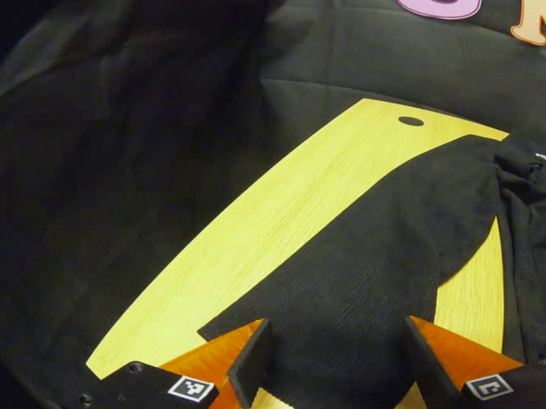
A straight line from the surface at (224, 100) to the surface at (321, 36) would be 39.0 cm long.
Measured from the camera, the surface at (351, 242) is 19.3 cm away.
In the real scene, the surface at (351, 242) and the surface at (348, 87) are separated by 71.6 cm, point to point.
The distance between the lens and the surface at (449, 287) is 14.4 cm.
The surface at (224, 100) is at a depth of 64.6 cm.
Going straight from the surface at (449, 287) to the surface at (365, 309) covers 6.7 cm.
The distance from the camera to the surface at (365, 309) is 14.4 cm.
